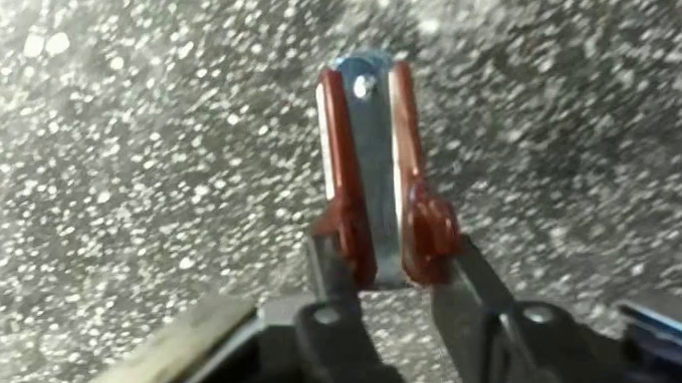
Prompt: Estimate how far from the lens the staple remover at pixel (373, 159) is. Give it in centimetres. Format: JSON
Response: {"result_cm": 17.8}

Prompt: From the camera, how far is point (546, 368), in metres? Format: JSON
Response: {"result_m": 0.117}

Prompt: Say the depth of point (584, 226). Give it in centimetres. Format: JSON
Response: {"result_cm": 24.8}

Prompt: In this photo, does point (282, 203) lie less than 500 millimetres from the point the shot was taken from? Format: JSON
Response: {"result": true}

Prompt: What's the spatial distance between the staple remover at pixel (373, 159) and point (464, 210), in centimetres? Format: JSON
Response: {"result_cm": 7.3}

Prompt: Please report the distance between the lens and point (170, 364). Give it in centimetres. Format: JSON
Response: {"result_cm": 11.0}

